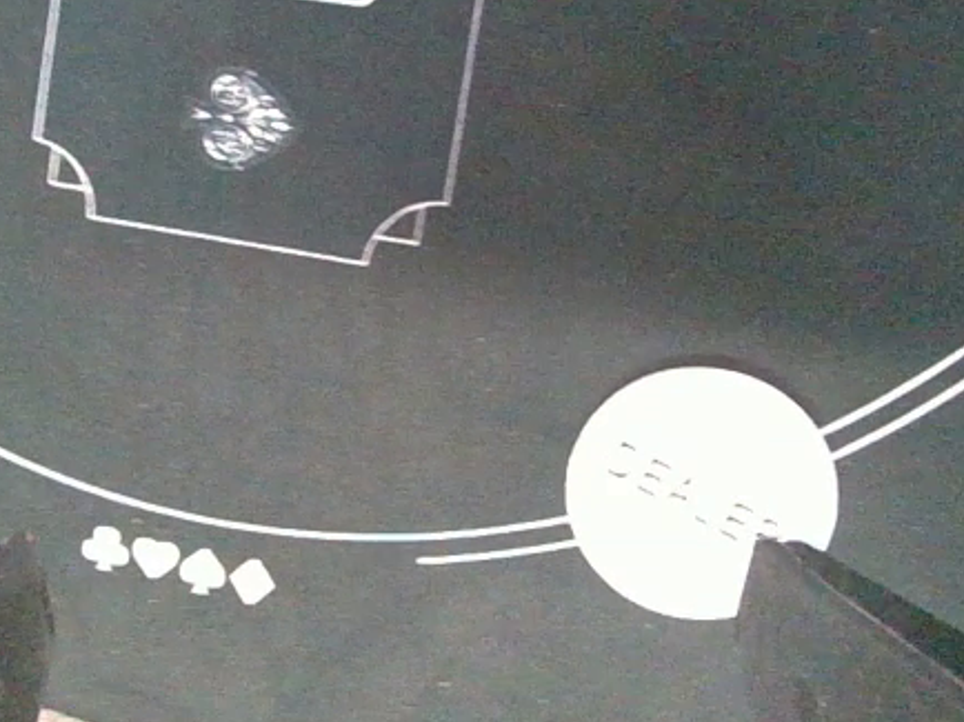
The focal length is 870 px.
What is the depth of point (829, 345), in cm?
15.8
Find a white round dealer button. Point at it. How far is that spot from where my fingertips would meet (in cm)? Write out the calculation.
Where the fingertips would meet: at (393, 587), depth ≈ 9.6 cm
White round dealer button: at (694, 487), depth ≈ 16.1 cm
Forward = object depth - fingertip depth = 16.1 - 9.6 = 6.5 cm
Right of the fingertips ≈ 5.8 cm
Down from the fingertips ≈ 0.4 cm
Distance = √(forward² + right² + down²) = √(6.5² + 5.8² + 0.4²) = 8.7 cm
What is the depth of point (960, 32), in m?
0.151
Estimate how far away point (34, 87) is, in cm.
17.9
